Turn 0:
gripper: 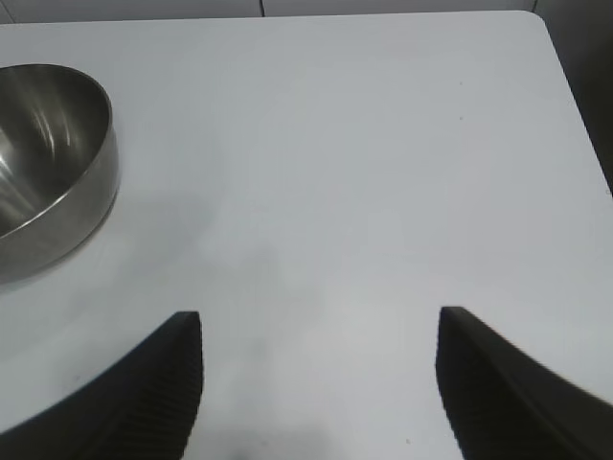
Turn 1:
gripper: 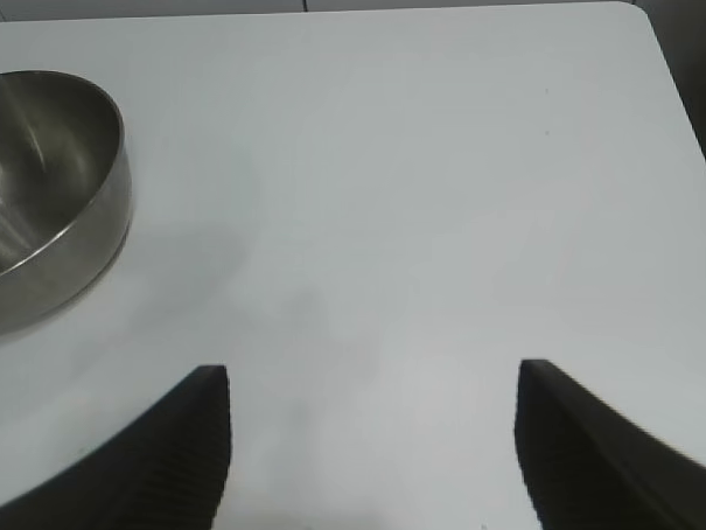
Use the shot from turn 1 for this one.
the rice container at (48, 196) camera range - 46 centimetres
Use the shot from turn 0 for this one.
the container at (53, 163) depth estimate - 46 centimetres
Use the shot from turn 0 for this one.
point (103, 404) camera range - 8 centimetres
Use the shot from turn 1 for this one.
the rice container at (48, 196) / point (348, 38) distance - 32 centimetres
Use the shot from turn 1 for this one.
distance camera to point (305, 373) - 36 centimetres
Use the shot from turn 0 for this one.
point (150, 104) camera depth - 53 centimetres
